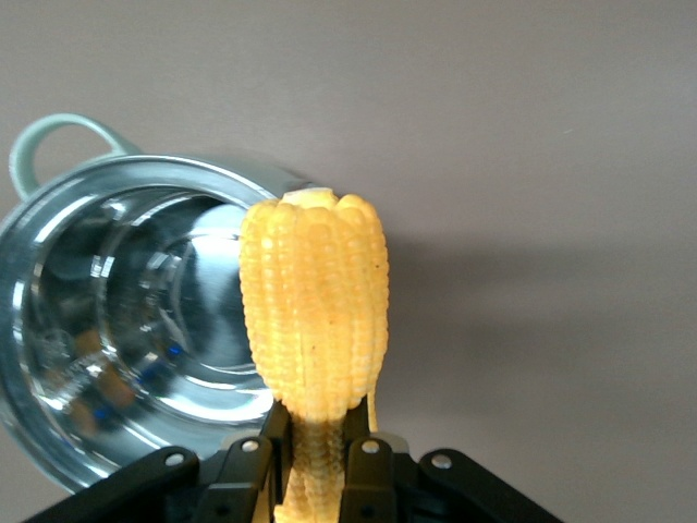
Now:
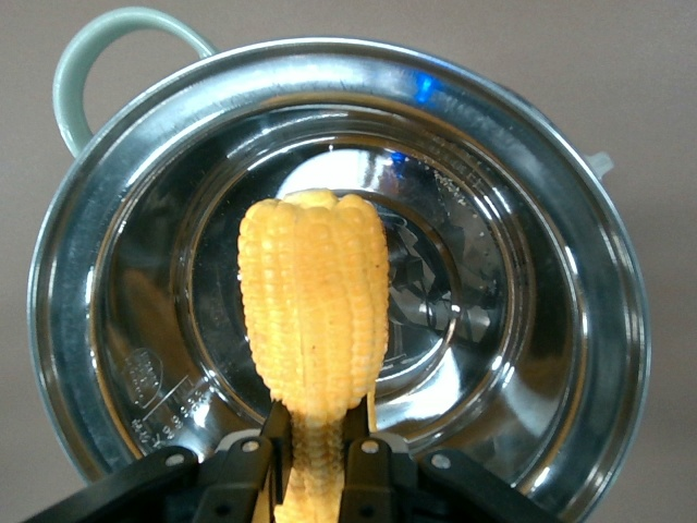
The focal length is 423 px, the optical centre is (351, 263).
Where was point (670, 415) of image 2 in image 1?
[459, 422]
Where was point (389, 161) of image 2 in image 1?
hidden
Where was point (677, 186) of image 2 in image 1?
[471, 258]
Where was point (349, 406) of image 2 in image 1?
moved
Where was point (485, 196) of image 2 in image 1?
hidden
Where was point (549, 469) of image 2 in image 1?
hidden
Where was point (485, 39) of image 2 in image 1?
[346, 136]
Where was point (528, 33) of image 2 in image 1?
[376, 136]
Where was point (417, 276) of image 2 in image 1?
hidden
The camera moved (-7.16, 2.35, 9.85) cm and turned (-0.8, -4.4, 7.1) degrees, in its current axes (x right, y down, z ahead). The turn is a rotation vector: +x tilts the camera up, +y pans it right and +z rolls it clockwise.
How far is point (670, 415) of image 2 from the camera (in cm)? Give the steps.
Match in image 1: (459, 422)
Lens distortion: small
Corrected for the turn = (459, 422) rotated by (0.8, 4.4, -7.1) degrees = (513, 402)
Parallax in x = 513 − 670 = -157 px
Pixels from centre = 513 − 351 = 162 px
Depth = (focal length × move right − pixels from centre × move ahead) / parallax = (423 × (-7.16) − 162 × 9.85) / (-157) = (-3028.68 − 1595.7) / (-157) = -4624.38 / (-157) = 29.5 cm
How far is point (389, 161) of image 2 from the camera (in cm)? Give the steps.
Match in image 1: hidden, so can't triangulate
Depth ≈ 21.9 cm
